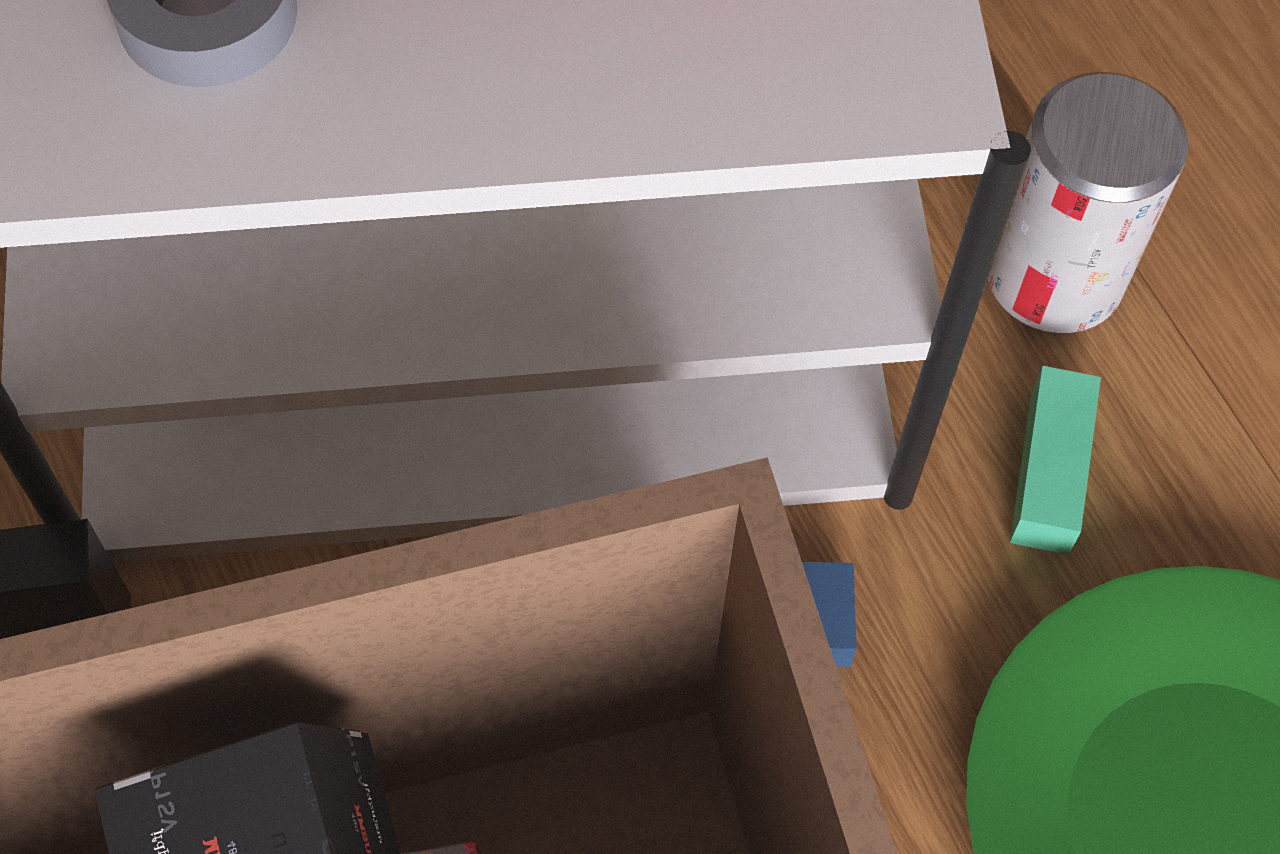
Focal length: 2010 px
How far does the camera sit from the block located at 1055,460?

roughly 886 mm

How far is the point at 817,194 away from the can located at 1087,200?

roughly 122 mm

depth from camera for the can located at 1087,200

roughly 841 mm

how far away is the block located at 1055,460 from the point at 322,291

roughly 331 mm

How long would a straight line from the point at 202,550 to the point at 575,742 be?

roughly 186 mm

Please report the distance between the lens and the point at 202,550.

roughly 883 mm

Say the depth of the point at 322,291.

roughly 780 mm

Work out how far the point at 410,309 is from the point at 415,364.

roughly 24 mm

